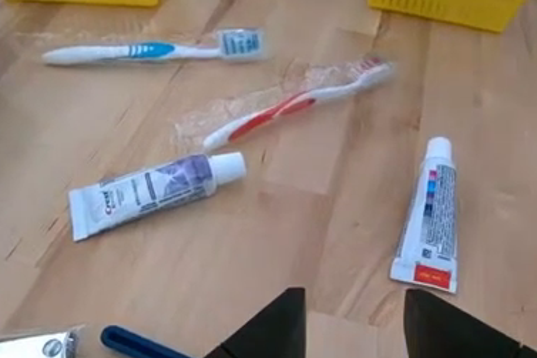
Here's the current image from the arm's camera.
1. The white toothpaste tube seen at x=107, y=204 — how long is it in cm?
9.9 cm
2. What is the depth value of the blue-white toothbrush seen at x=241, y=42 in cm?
34.3 cm
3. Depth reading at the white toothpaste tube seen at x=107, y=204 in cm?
25.3 cm
